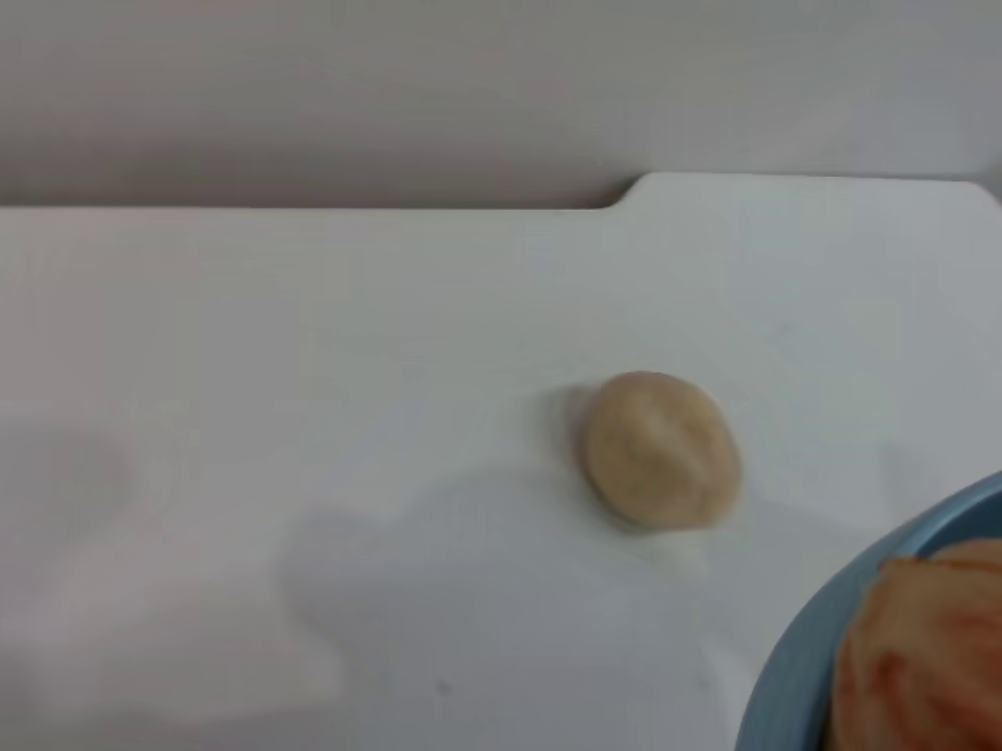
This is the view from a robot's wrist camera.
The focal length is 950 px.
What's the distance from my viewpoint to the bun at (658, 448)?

Depth: 14.0 inches.

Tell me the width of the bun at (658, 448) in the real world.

2.4 inches wide.

